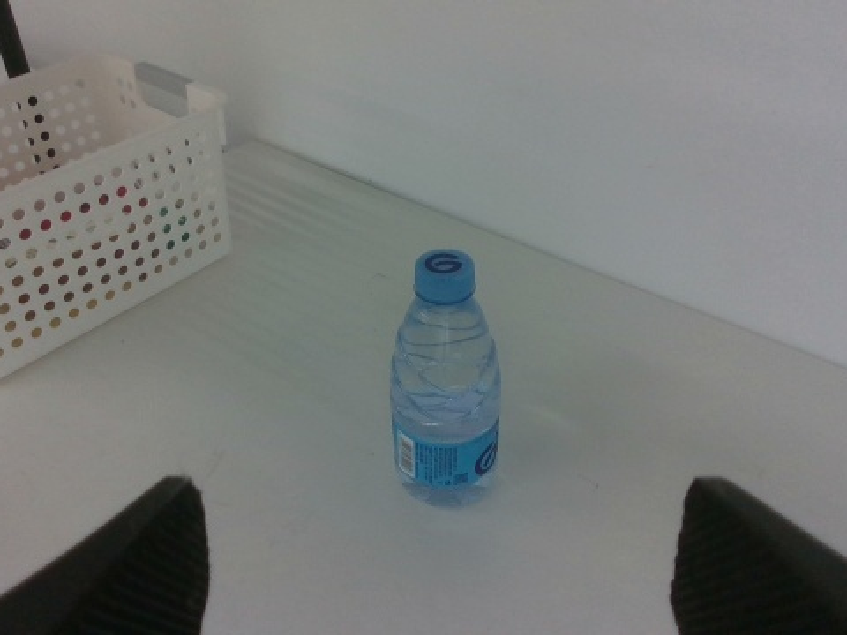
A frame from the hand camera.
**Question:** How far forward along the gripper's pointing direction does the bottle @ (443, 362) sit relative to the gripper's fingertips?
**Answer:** 29.6 cm.

